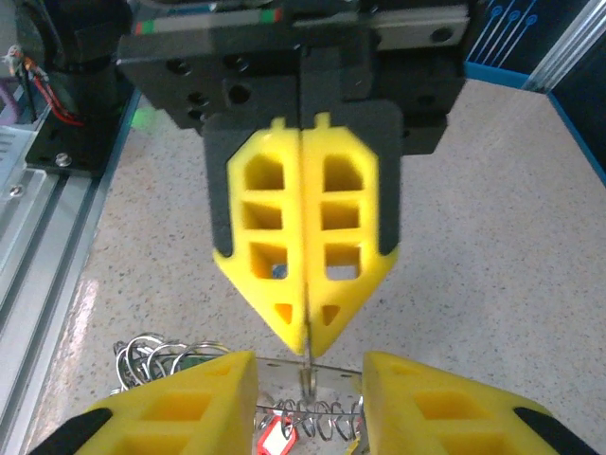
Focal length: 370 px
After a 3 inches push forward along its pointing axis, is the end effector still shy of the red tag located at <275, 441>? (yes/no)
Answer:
Yes.
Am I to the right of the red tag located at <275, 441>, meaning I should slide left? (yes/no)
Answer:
Yes.
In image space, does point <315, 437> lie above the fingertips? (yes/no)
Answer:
No.
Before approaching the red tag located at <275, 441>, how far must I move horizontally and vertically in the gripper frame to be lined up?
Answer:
Left 0.9 inches, then down 7.4 inches.
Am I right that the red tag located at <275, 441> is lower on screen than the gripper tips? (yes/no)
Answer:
Yes.
